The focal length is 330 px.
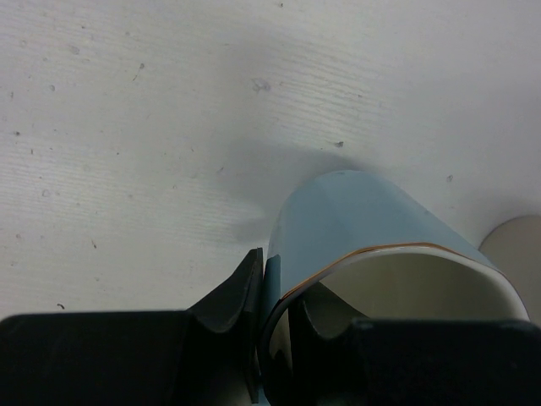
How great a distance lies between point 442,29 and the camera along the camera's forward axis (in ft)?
0.564

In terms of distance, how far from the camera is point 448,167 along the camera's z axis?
0.202m

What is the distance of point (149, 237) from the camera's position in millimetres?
203

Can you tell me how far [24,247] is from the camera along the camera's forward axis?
0.198m

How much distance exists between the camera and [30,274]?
206mm

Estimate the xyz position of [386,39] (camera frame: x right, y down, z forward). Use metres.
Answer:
(0.057, -0.088, 0.171)

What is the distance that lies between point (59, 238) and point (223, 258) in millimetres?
99

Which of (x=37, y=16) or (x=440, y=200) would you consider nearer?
(x=37, y=16)

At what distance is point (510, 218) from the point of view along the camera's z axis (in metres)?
0.220

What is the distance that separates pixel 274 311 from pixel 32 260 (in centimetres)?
18.5

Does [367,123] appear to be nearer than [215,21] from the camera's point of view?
No

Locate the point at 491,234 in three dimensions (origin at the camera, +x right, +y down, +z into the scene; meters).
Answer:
(0.145, 0.018, 0.223)

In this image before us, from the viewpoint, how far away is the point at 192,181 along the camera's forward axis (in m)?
0.192

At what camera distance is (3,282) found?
20.6cm

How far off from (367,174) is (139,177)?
0.431 ft

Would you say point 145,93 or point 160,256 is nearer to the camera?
point 145,93

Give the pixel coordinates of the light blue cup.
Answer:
(355,220)

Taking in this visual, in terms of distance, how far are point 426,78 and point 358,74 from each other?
38 millimetres
